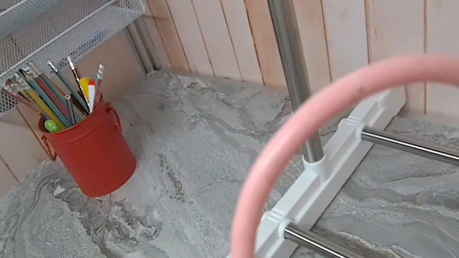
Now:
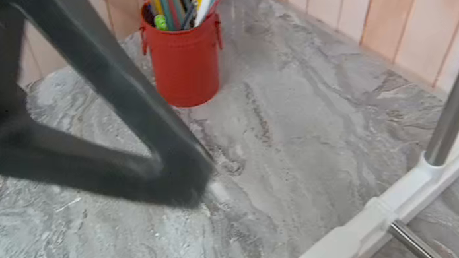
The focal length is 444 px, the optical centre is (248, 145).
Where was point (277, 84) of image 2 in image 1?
[188, 144]
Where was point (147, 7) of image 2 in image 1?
[42, 117]
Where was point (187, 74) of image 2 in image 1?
[97, 163]
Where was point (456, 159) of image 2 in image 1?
[341, 150]
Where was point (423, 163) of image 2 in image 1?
[306, 165]
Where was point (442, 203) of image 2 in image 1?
[345, 195]
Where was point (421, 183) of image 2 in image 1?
[308, 183]
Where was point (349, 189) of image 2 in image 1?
hidden
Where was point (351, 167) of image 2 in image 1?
hidden
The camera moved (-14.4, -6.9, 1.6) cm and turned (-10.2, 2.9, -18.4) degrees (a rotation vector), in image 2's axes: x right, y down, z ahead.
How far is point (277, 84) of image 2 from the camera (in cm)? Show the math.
Match in image 1: (188, 144)
Lens distortion: small
Without the rotation = (188, 144) rotated by (10.2, -2.9, 18.4) degrees = (180, 42)
Shift in x = 180 - 277 = -97 px
Pixels from centre = 180 - 248 = -68 px
Depth = (focal length * move right - pixels from centre * move ahead) / shift = (444 * (-14.4) - (-68) * 1.6) / (-97) = (-6393.6 - (-108.8)) / (-97) = -6284.8 / (-97) = 64.8 cm
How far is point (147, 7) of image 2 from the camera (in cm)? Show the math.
Match in image 1: (42, 117)
Lens distortion: small, but non-square pixels can throw off triangulation
Depth by eye ≈ 56.3 cm
